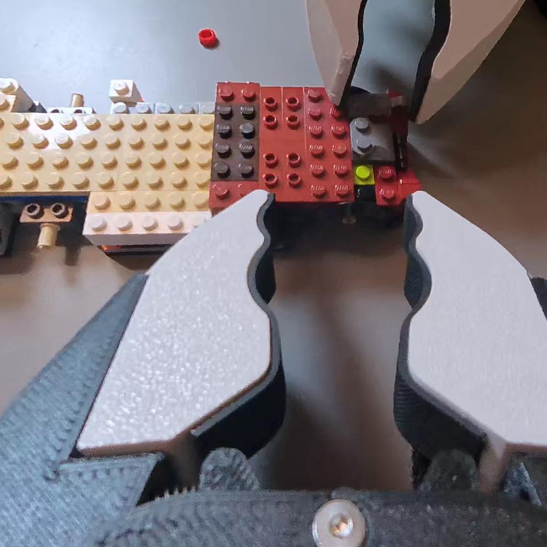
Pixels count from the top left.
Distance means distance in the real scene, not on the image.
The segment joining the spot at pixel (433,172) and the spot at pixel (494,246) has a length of 88 mm.
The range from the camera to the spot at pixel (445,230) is 102 mm.
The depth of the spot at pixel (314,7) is 134 mm.
